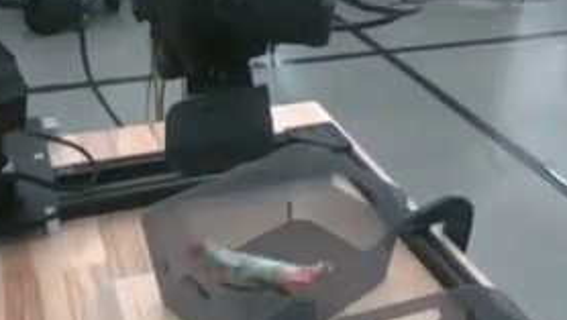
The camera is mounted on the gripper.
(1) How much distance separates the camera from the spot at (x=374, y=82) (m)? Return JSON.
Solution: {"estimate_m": 3.186}
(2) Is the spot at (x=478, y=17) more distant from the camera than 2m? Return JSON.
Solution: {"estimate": true}
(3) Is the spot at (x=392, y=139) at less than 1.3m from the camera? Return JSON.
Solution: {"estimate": false}
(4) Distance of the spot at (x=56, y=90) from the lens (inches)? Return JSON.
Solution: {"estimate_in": 109.8}
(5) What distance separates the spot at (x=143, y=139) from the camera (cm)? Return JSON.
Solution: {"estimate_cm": 79.1}
